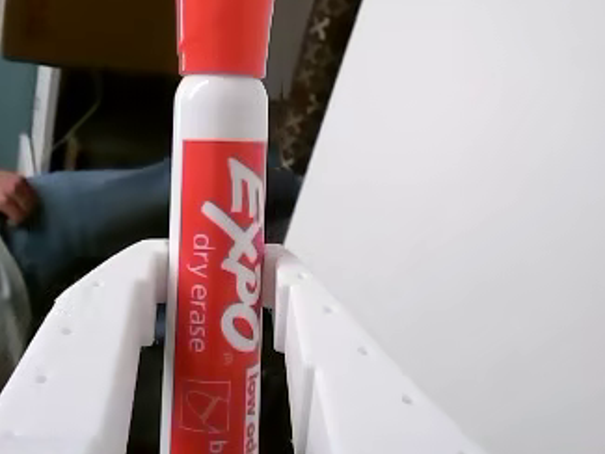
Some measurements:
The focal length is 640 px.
> What distance separates point x=481, y=438 from point x=157, y=138? (Unit: millimeters) No need to be exact.
3369mm
> Depth reading at point x=133, y=146? (Unit: millimeters) No need to be exact.
3454mm
> Which is the closer of the two, point x=391, y=399 or point x=313, y=263?
point x=391, y=399
> Depth to point x=157, y=138, please. (Unit: millimeters) No need to be exact.
3524mm
> Identify the one closer to the camera: point x=397, y=73 or point x=241, y=168.
point x=241, y=168
> Please estimate how far point x=313, y=263 lies from point x=391, y=399. (Unit: millimeters) No need to be exact.
363mm
> Can you tell if point x=481, y=438 is more than 500mm away from the camera? (yes/no)
no
> How far does point x=241, y=168 sit from point x=133, y=146? (Unit: millimeters) No need to be exact.
3463mm
